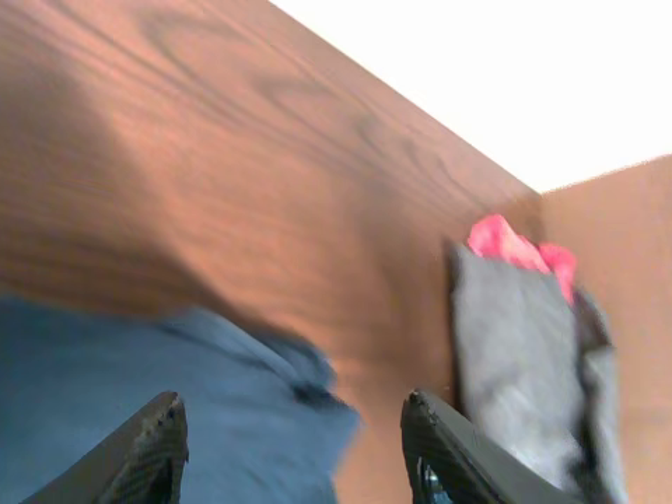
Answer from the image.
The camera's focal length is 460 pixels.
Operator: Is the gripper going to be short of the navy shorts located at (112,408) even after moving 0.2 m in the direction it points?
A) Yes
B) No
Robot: B
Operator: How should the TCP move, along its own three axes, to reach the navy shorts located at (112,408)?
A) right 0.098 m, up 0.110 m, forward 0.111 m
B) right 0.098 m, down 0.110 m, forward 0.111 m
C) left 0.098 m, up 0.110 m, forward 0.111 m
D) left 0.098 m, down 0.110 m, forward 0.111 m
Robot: D
